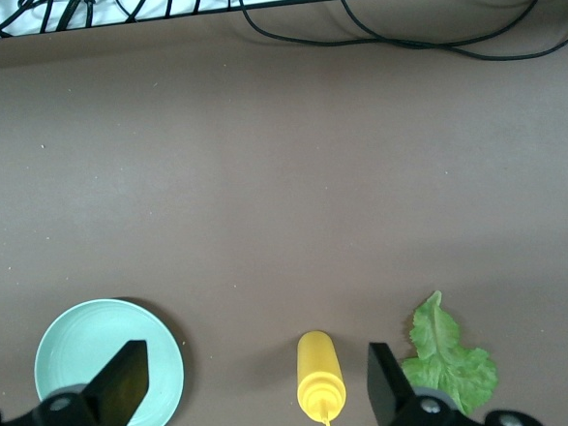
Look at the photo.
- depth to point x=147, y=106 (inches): 20
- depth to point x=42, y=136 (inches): 20
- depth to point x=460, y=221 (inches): 19
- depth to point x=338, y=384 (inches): 14
